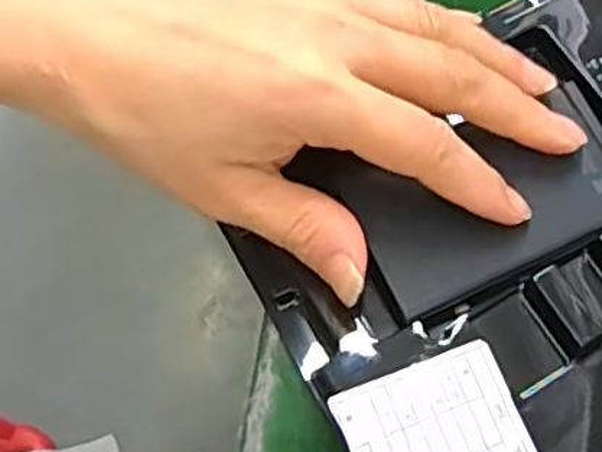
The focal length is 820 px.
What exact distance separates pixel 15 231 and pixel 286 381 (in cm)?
93.3

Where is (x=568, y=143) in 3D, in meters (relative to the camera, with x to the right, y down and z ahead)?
(0.088, -0.027, 0.260)

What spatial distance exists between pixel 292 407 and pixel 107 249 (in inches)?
34.90

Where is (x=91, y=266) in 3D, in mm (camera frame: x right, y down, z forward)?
(-256, 51, 1104)

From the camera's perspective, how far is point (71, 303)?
42.65 inches

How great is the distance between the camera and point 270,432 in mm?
253

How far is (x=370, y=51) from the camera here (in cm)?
24.0

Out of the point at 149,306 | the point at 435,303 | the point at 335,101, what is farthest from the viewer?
the point at 149,306

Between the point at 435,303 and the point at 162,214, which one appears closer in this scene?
the point at 435,303

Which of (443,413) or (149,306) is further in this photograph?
(149,306)

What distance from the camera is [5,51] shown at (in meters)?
0.24

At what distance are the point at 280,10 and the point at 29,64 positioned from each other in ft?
0.23

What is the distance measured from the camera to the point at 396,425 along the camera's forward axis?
236 mm

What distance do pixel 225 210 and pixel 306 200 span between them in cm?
2.3

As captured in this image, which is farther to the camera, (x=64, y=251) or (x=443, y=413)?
(x=64, y=251)

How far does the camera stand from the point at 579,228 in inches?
10.26

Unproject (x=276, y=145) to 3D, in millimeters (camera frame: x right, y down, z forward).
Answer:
(-6, -23, 237)

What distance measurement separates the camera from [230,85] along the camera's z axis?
228 millimetres

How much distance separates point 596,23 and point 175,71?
15.7 centimetres

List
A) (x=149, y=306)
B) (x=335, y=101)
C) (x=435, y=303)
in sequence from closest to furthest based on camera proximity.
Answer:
(x=335, y=101) < (x=435, y=303) < (x=149, y=306)

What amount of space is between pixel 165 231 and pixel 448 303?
2.904ft

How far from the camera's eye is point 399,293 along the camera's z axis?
25.2 cm

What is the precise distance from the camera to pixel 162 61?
9.10 inches
